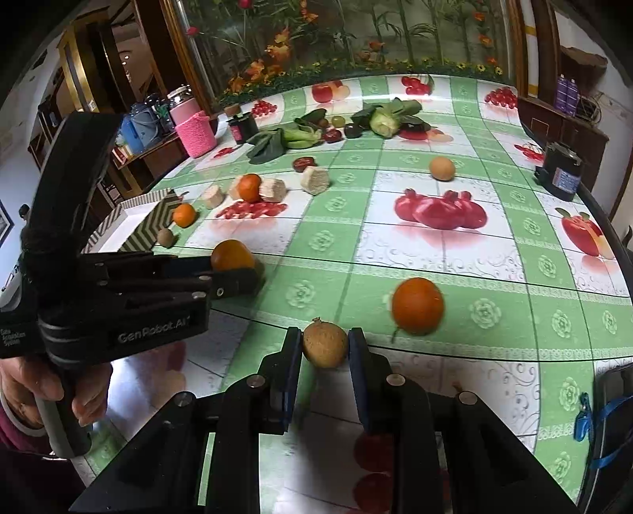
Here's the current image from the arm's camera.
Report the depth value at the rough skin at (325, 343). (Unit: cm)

The camera is 10.6 centimetres from the rough skin at (325, 343).

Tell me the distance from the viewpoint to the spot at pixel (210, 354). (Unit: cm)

The camera is 15.0 centimetres from the spot at pixel (210, 354).

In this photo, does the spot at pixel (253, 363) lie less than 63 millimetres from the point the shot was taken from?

No.

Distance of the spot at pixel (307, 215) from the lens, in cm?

It's 22.5 centimetres away.

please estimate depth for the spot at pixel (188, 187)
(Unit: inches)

Around 14.2 inches.

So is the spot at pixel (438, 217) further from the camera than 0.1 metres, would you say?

Yes.

